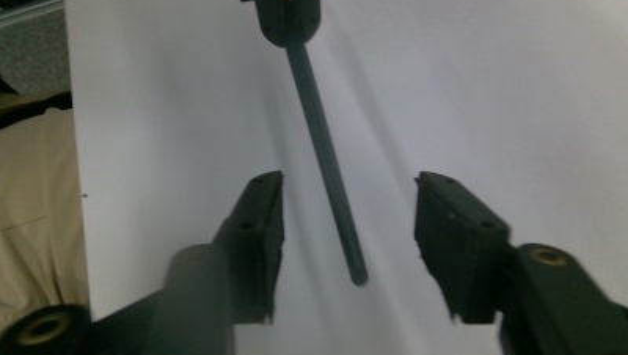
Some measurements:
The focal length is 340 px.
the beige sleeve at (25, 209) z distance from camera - 0.293 metres
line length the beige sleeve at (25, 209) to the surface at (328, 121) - 0.281 metres
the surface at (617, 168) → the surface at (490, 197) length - 0.067 metres
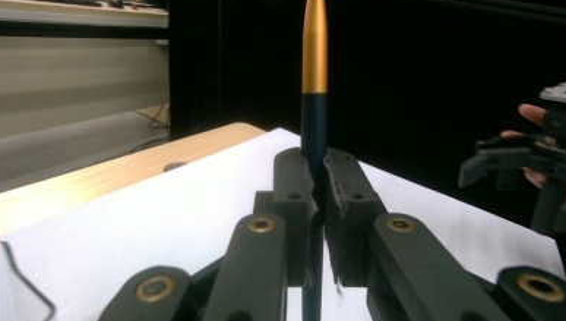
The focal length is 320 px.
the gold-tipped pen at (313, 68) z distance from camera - 0.101 metres
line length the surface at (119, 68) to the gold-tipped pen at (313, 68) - 1.679 metres
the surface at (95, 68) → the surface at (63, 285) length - 1.435 metres
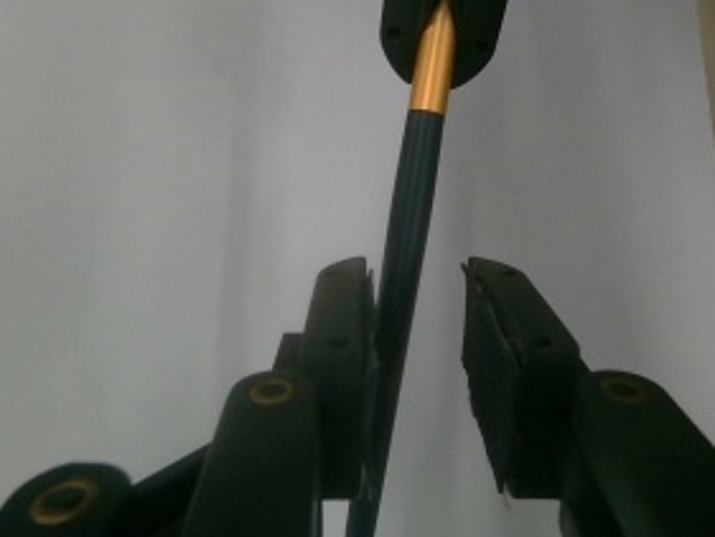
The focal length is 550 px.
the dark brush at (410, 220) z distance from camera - 0.095 metres
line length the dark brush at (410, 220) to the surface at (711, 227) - 0.161 metres
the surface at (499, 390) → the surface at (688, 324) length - 0.143 metres
